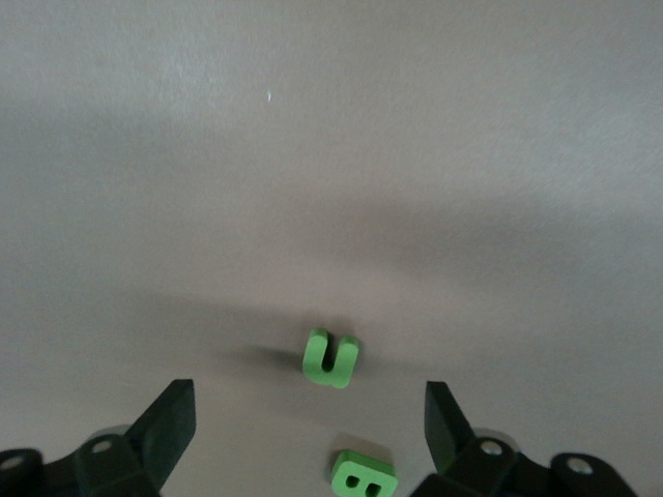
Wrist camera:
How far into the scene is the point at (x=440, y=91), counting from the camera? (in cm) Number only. 16.3
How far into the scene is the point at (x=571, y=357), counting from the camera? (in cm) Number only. 19.1
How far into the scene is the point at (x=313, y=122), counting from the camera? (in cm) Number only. 16.7
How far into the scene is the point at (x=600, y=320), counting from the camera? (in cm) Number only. 18.6
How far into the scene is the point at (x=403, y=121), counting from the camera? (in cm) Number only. 16.6
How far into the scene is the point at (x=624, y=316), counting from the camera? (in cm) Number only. 18.5
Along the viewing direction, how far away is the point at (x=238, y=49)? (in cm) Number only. 16.1
